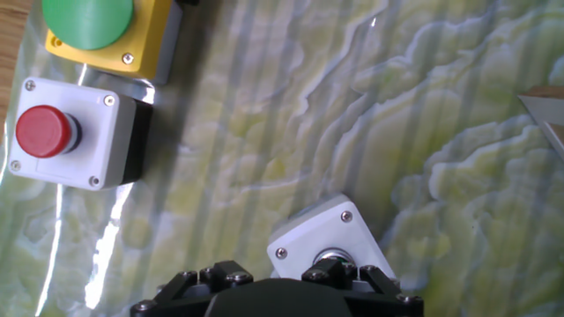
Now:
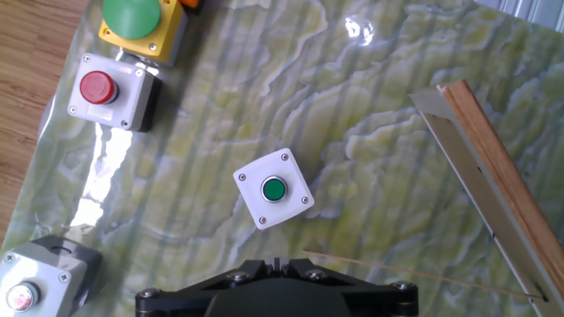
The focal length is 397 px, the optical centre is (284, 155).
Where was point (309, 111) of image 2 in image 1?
[369, 132]
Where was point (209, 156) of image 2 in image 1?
[227, 209]
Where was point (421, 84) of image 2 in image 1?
[537, 78]
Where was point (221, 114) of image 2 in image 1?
[240, 146]
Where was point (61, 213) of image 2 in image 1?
[26, 305]
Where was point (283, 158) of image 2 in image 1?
[344, 219]
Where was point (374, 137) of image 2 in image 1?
[471, 164]
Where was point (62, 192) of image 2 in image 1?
[25, 275]
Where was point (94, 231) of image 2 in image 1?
out of view
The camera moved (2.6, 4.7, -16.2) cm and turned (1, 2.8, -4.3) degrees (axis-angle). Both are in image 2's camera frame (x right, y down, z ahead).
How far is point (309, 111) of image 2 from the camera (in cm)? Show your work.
Match in image 1: (369, 132)
Lens distortion: small
Corrected for the turn = (369, 132) rotated by (-1, -2.8, 4.3) degrees = (350, 145)
Shift in x = 350 - 309 = 41 px
Pixels from centre = 350 - 284 = 66 px
Depth = (focal length * move right - pixels from centre * move ahead) / shift = (397 * 2.6 - 66 * (-16.2)) / 41 = (1032.2 - (-1069.2)) / 41 = 2101.4 / 41 = 51.3 cm
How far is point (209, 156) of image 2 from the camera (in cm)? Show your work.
Match in image 1: (227, 209)
Lens distortion: small
Corrected for the turn = (227, 209) rotated by (-1, -2.8, 4.3) degrees = (203, 211)
Shift in y = 211 - 156 = 55 px
Pixels from centre = 211 - 155 = 56 px
Depth = (focal length * move down - pixels from centre * move ahead) / shift = (397 * 4.7 - 56 * (-16.2)) / 55 = (1865.9 - (-907.2)) / 55 = 2773.1 / 55 = 50.4 cm
